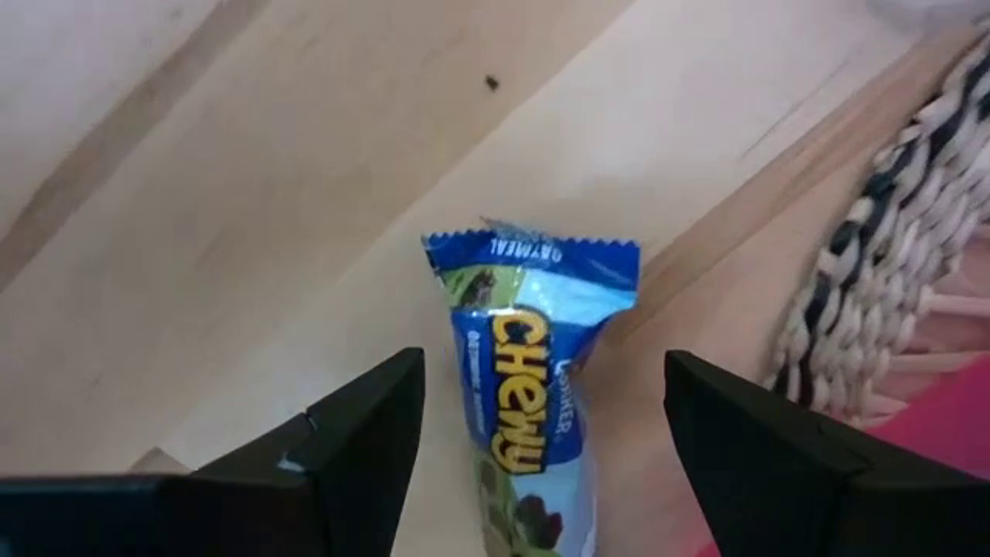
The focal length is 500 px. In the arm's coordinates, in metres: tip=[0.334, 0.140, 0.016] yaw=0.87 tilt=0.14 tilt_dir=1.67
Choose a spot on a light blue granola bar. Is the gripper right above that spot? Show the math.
Light blue granola bar: at (531, 398)
Where the gripper would land: (545, 371)
Error right in the image ≈ -0.006 m
Error up in the image ≈ 0.003 m
Image right, in the arm's axes = (cos(yaw), sin(yaw)) = (cos(0.87), sin(0.87)) = (0.645, 0.764)
Image up, in the arm's axes = (-sin(yaw), cos(yaw)) = (-0.764, 0.645)
Move = error right * image right + error up * image up = -0.006 * (0.645, 0.764) + 0.003 * (-0.764, 0.645) = (-0.006, -0.003) m
New position = tip + move = (0.334, 0.140) + (-0.006, -0.003) = (0.328, 0.137) m
Distance to move = sqrt((-0.006)^2 + (-0.003)^2) = 0.007 m
Lined up (within 0.02 m)? 0.007 < 0.02, so yes
